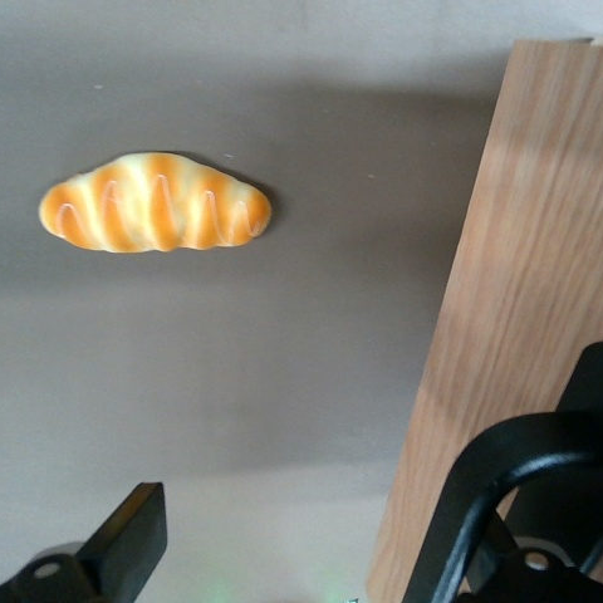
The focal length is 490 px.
<question>Jaw opening for the orange-striped croissant-shaped bread toy at (156, 202)?
A) 0.060 meters
B) 0.037 meters</question>
<answer>A</answer>
<question>Give an estimate of the overall length of the orange-striped croissant-shaped bread toy at (156, 202).
A) 0.097 meters
B) 0.137 meters</question>
<answer>B</answer>
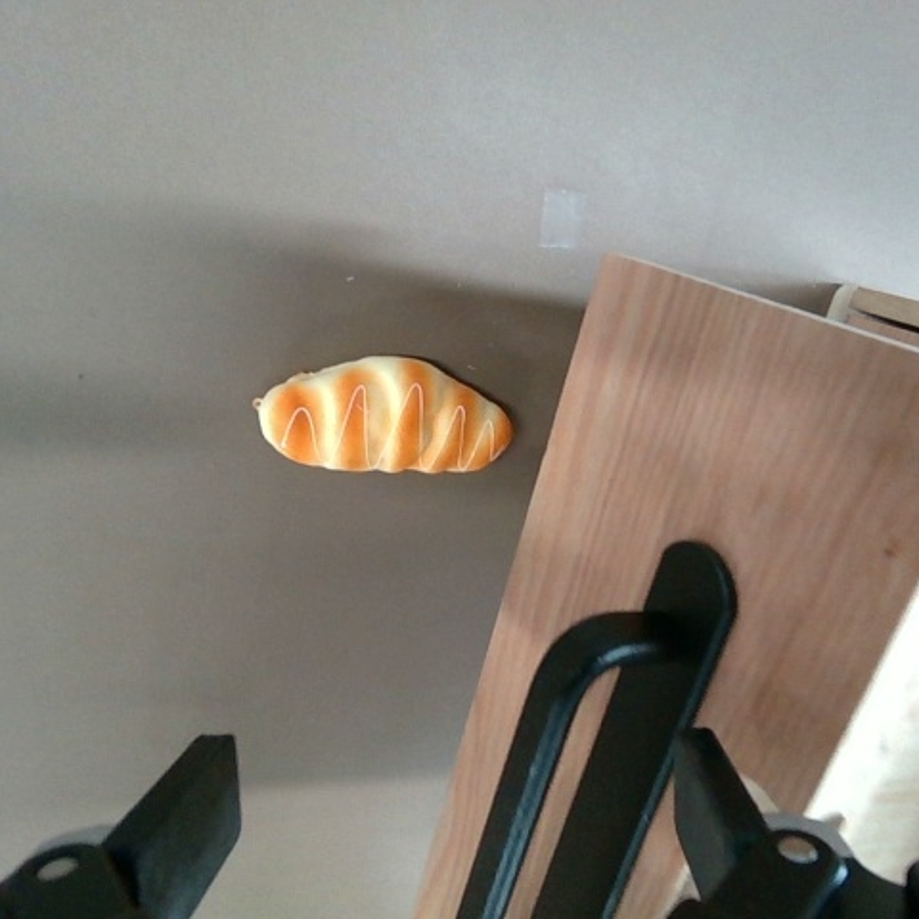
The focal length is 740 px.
<question>Jaw opening for the croissant-shaped bread at (381, 416)?
A) 0.060 meters
B) 0.035 meters
C) 0.103 meters
D) 0.020 meters</question>
<answer>A</answer>
<question>Give an estimate of the overall length of the croissant-shaped bread at (381, 416).
A) 0.071 meters
B) 0.135 meters</question>
<answer>B</answer>
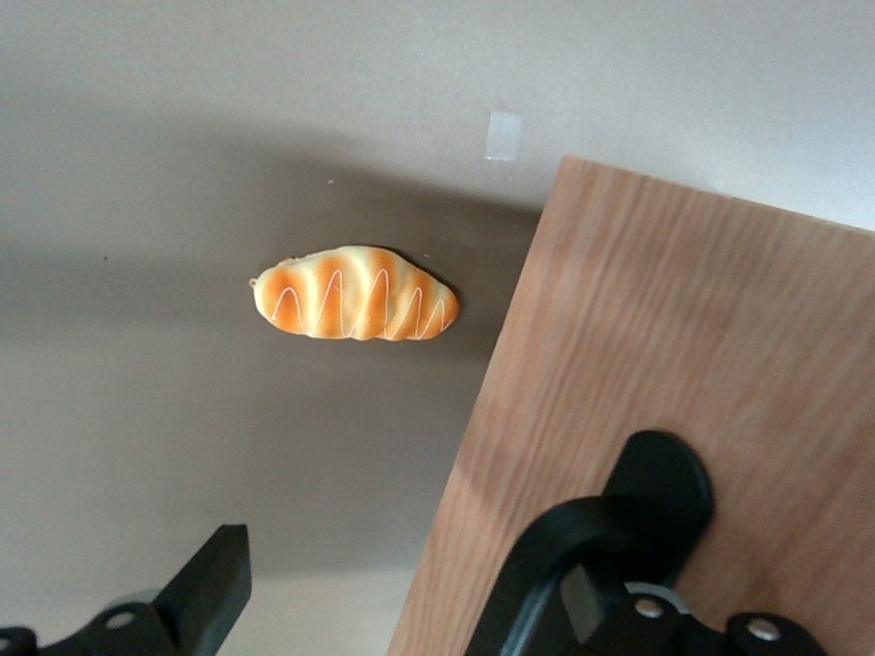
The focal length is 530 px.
<question>Jaw opening for the toy bread roll at (356, 294)?
A) 0.111 meters
B) 0.060 meters</question>
<answer>B</answer>
<question>Give an estimate of the overall length of the toy bread roll at (356, 294).
A) 0.134 meters
B) 0.294 meters</question>
<answer>A</answer>
